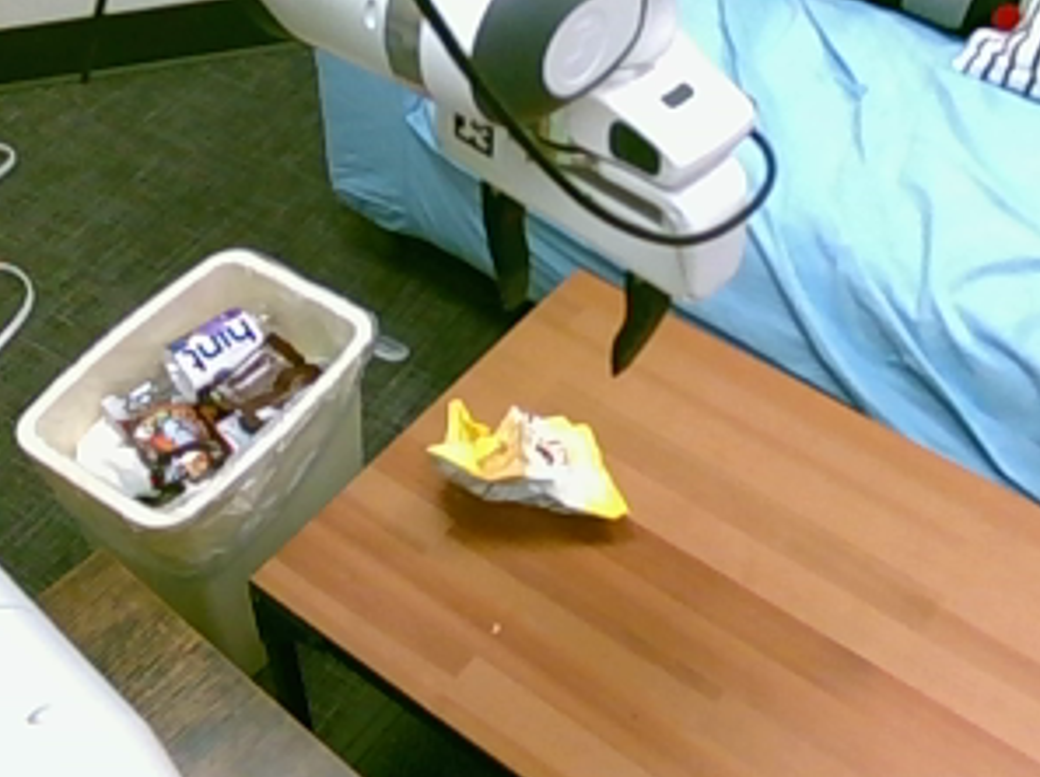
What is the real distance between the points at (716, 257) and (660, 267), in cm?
3.2
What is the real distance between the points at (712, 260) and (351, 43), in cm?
22.6
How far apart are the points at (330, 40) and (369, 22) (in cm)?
3.5
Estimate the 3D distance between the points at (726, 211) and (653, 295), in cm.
9.0
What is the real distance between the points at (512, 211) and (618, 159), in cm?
13.0
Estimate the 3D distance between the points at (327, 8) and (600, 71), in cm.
12.7
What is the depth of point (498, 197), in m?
0.835
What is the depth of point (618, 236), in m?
0.759
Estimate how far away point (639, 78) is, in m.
0.695
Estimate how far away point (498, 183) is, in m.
0.828
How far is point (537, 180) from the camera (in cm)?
78.7
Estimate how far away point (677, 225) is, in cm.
71.5
